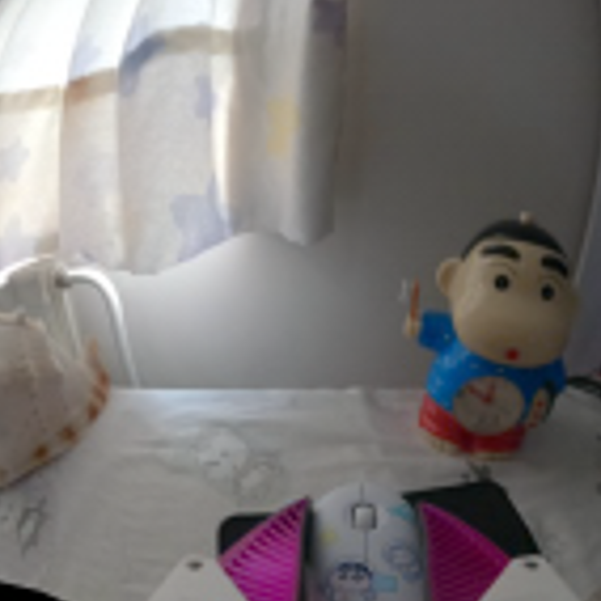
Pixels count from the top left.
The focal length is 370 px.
Question: Give the depth of the spot at pixel 374,65 relative to the camera. (Unit: inches) Format: JSON
Answer: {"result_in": 17.9}

Question: As seen in the photo, which lies farther from the camera: the spot at pixel 239,306 or the spot at pixel 433,412? Format: JSON
Answer: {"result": "spot at pixel 239,306"}

Question: the depth at the spot at pixel 205,107, in inches? Format: JSON
Answer: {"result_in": 16.7}

